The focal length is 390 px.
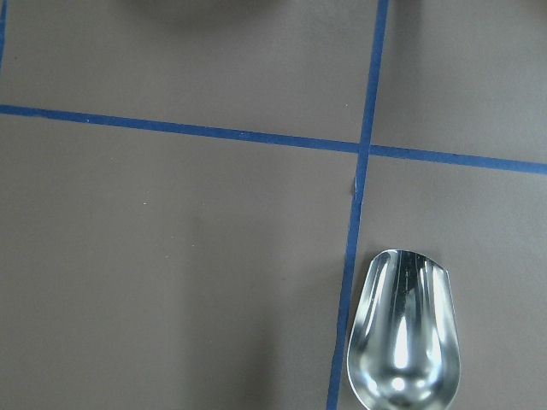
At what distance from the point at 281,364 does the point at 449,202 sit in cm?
23.1

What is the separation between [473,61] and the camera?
387mm

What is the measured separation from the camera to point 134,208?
411 millimetres

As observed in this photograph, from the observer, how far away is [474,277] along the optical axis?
38.2cm

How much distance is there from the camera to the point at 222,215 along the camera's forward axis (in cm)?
40.3

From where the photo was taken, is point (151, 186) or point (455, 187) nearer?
point (455, 187)

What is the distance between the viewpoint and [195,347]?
1.316 ft

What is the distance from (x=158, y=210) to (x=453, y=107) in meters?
0.314

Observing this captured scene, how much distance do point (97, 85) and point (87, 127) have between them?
46mm

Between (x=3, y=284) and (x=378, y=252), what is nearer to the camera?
(x=378, y=252)

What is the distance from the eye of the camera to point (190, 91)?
1.344 ft

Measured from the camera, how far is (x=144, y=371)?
15.92 inches

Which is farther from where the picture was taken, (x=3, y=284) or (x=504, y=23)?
(x=3, y=284)

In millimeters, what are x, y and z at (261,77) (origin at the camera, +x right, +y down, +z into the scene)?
(-13, -129, 404)

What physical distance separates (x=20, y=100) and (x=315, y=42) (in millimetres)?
321

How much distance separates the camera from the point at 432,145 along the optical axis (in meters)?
0.388

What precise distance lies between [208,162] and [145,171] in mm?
68

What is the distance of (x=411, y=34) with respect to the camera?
39.3 centimetres

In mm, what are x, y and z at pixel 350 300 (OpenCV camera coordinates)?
(76, 96, 390)

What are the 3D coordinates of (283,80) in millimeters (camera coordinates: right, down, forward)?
(10, -125, 402)

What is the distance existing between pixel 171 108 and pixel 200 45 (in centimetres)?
7.2
